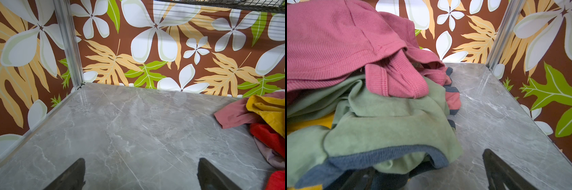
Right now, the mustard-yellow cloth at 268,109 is 17 inches from the gripper tips.
